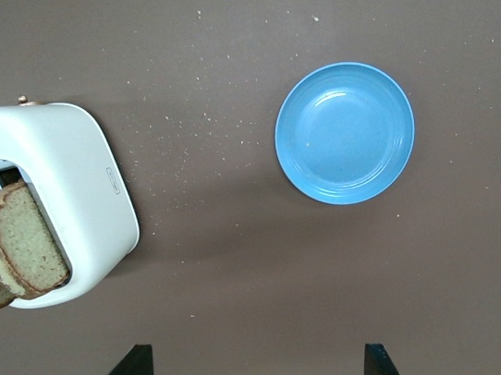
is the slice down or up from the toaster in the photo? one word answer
down

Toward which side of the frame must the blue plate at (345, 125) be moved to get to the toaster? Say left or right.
left

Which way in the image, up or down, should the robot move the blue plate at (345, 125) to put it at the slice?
down

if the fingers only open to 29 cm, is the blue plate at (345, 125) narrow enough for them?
yep

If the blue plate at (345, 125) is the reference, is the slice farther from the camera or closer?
closer

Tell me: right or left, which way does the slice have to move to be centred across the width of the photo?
right

